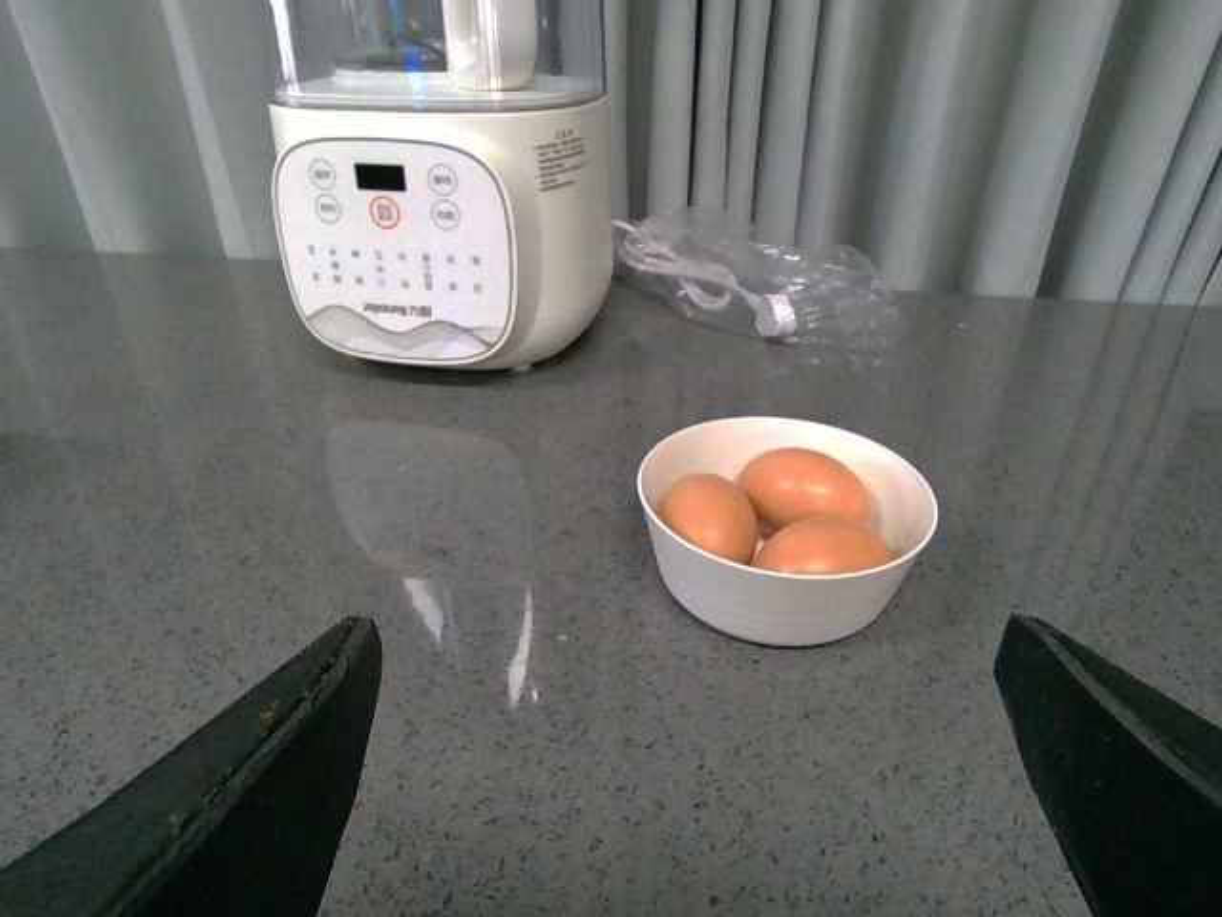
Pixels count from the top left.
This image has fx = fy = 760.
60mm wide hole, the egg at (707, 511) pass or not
yes
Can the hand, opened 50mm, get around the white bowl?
no
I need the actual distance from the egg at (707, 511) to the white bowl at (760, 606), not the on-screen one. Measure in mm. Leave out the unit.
45
